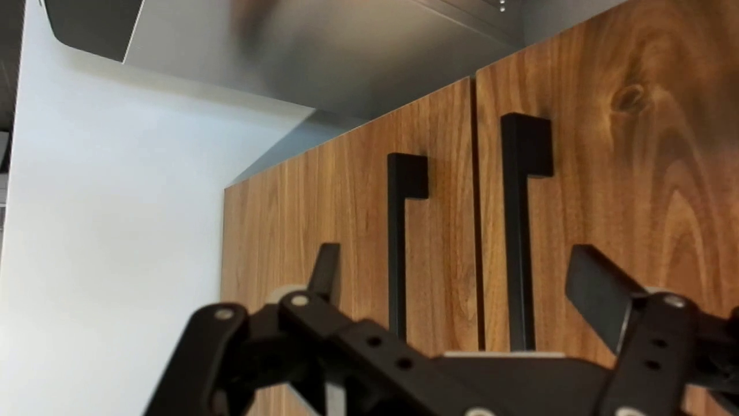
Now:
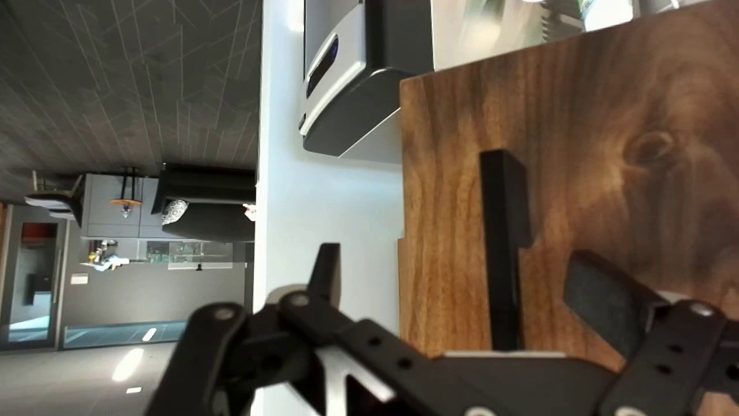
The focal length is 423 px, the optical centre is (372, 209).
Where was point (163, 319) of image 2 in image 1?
hidden
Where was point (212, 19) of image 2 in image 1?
out of view
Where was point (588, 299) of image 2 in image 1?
on the gripper
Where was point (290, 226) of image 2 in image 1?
[61, 161]
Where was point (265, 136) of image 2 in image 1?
[26, 31]
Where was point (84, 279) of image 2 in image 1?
out of view
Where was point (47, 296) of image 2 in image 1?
out of view
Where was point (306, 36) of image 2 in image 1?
out of view
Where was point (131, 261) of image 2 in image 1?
out of view
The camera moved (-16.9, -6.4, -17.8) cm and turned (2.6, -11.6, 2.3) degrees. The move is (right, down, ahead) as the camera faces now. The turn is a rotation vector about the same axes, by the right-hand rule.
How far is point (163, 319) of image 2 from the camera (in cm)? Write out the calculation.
Match in image 1: hidden, so can't triangulate
Estimated depth ~ 637.9 cm
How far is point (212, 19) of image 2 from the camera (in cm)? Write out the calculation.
Match in image 1: out of view, so can't triangulate
Estimated depth ~ 248.0 cm
